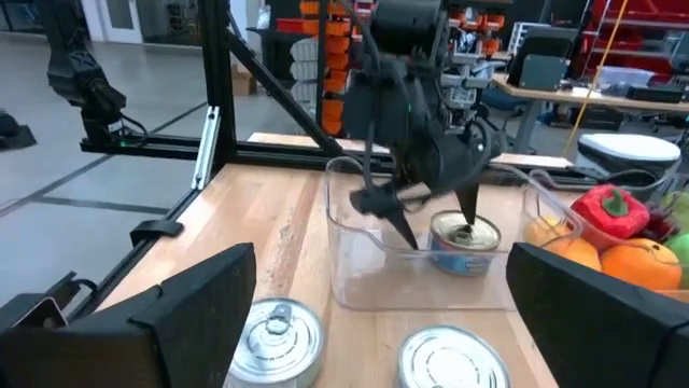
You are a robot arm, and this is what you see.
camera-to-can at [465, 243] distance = 40.8 cm
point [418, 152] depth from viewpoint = 34.5 cm
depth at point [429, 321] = 36.0 cm
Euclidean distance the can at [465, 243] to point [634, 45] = 457.8 cm
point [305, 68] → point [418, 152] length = 240.0 cm
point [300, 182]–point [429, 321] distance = 34.1 cm
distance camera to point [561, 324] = 8.2 cm
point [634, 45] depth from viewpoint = 359.9 cm
